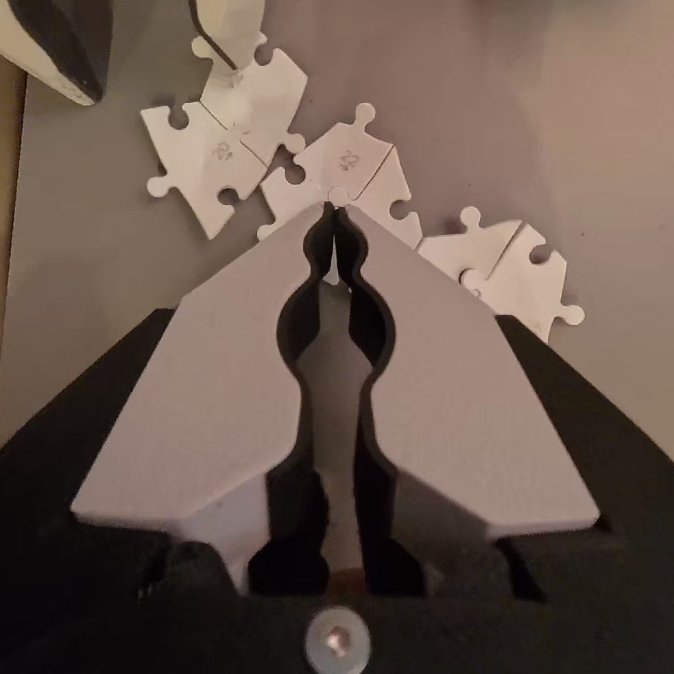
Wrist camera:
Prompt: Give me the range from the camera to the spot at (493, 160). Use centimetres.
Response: 15.2 centimetres

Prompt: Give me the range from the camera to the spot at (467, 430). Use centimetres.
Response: 7.7 centimetres

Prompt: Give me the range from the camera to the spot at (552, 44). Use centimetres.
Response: 14.8 centimetres

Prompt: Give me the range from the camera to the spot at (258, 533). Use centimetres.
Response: 7.5 centimetres

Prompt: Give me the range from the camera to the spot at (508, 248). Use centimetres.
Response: 15.4 centimetres

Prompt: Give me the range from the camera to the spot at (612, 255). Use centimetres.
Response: 15.5 centimetres

